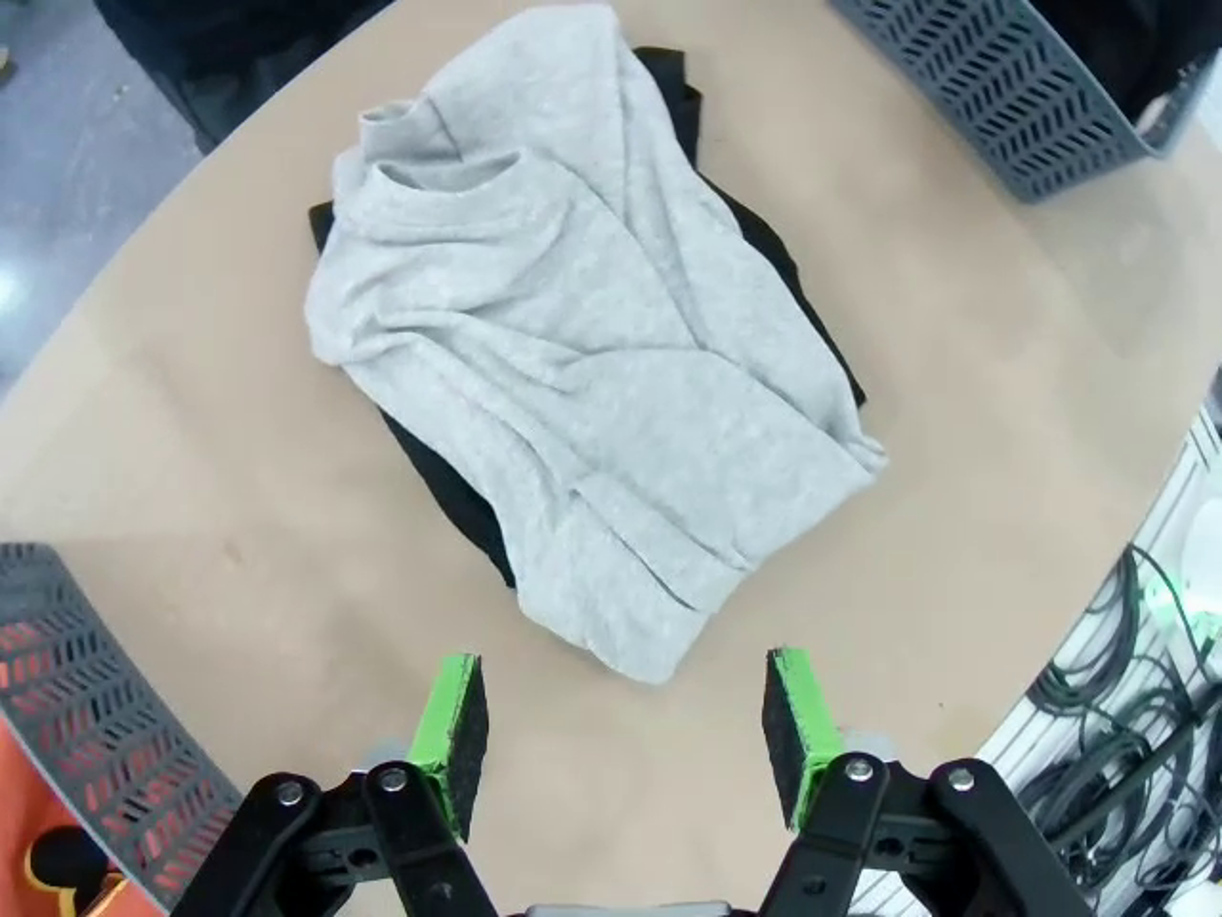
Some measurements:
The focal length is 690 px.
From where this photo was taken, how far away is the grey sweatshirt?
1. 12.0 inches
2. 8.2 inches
1
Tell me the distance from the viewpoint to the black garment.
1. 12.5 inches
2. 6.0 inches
1
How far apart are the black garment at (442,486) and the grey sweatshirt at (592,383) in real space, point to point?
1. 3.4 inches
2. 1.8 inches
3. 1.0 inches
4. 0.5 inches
1
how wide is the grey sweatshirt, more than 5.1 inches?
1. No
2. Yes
2
